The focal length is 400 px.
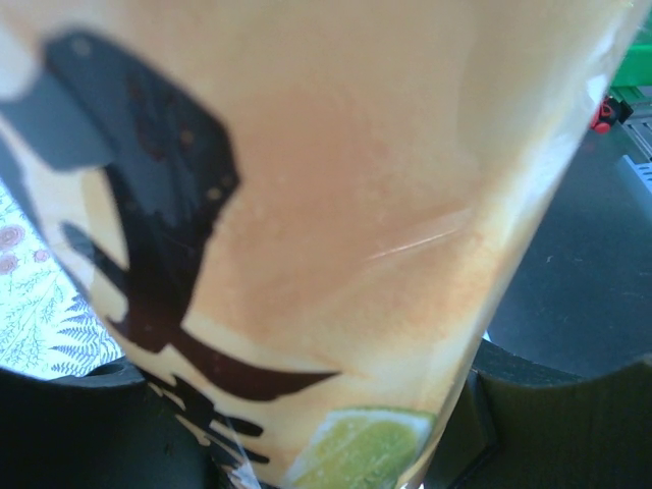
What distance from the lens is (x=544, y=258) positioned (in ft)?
1.730

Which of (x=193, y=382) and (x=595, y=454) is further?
(x=193, y=382)

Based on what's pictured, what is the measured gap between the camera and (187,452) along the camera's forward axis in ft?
0.258

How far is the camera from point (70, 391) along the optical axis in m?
0.048

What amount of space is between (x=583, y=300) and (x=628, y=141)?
1.116 ft

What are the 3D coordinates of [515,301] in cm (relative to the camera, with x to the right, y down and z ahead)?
(24.2, 6.9, 49.5)

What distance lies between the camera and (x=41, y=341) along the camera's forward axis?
17.10 inches

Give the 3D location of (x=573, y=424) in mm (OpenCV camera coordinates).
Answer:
(30, 21, 47)

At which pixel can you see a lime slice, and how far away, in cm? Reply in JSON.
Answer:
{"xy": [356, 443], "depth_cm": 7.2}

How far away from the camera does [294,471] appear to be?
0.248ft

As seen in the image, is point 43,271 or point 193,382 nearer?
point 193,382

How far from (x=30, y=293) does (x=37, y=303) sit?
1.6cm

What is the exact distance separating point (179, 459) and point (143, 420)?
0.017m

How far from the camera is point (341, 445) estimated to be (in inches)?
2.82

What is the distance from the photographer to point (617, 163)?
2.055ft

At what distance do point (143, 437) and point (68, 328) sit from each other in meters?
0.461

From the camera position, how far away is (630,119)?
0.674m

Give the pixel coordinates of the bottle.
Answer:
[335,205]

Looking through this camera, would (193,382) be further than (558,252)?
No
